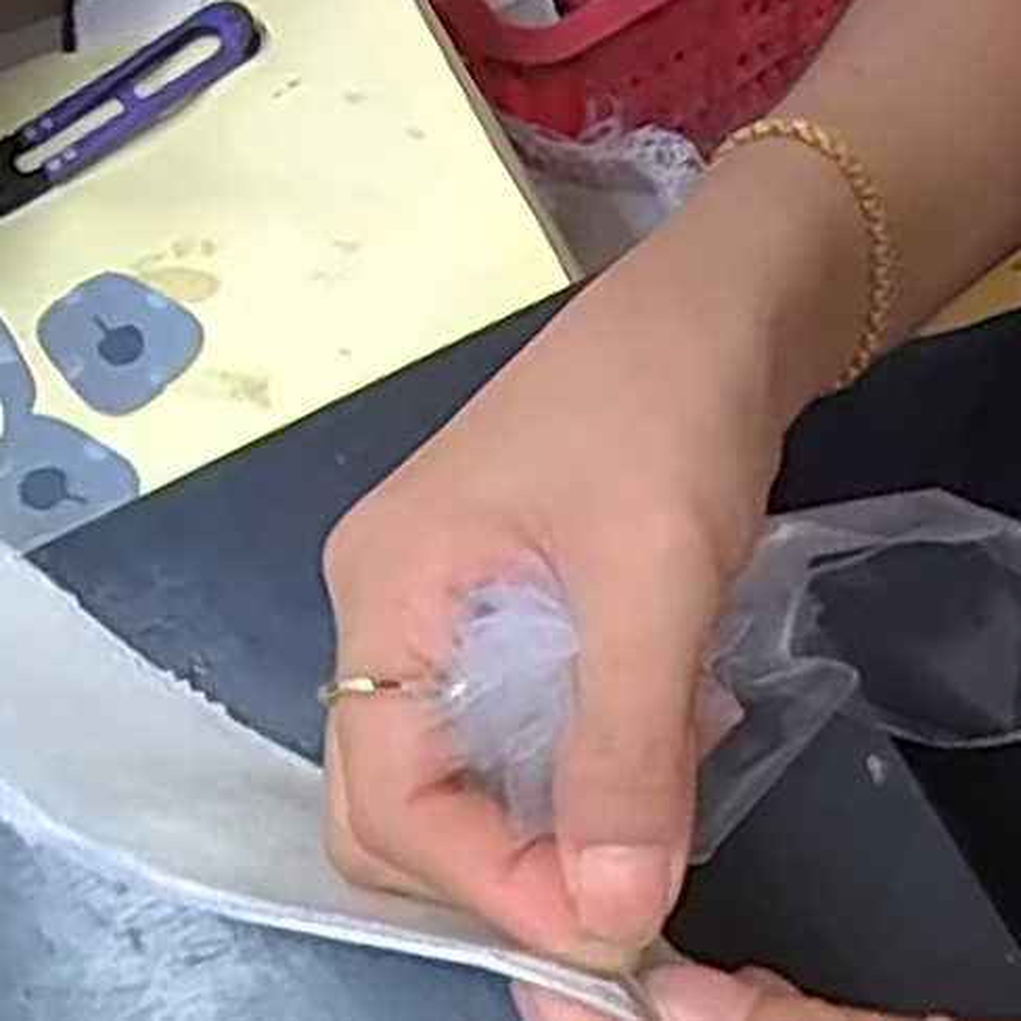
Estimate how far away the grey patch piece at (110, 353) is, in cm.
37.8
